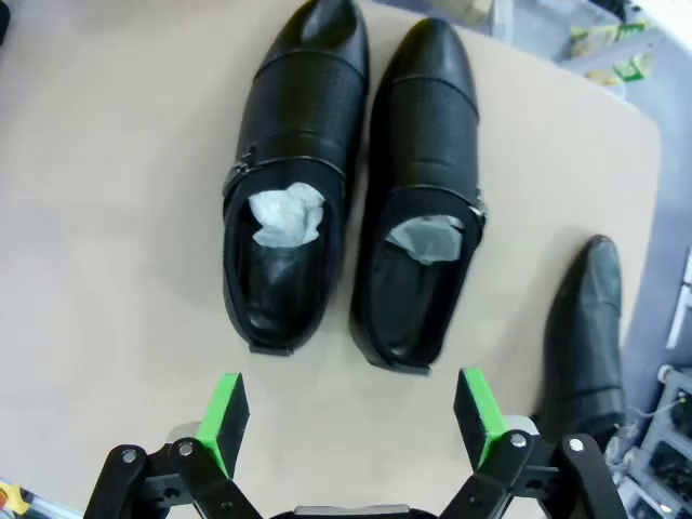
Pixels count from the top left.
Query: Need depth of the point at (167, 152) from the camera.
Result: 287 mm
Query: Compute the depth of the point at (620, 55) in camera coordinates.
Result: 557 mm
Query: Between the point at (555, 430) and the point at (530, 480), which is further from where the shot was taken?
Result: The point at (555, 430)
